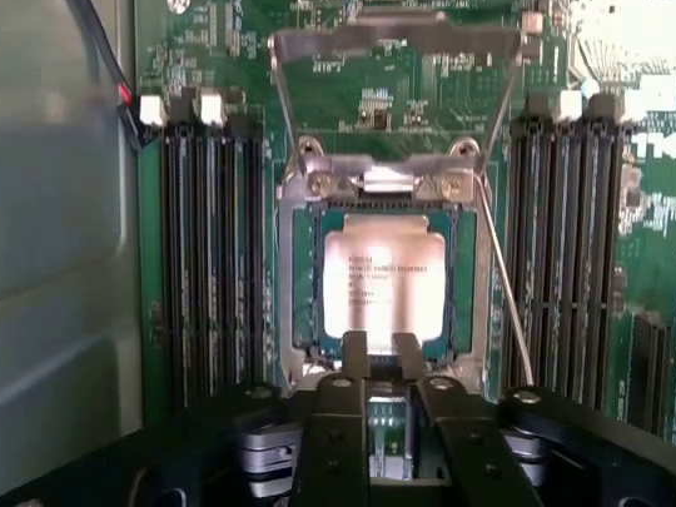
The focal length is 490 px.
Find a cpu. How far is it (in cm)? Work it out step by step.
Location: (383, 278)
Endpoints: (323, 284), (446, 284)
Apparent size = 446 − 323 = 123 px
Actual size ≈ 4.3 cm
Depth = focal length × actual size / apparent size = 490 × 4.3 / 123 = 17.1 cm
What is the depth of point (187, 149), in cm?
17.7
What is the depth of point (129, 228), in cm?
18.1
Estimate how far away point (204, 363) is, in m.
0.188
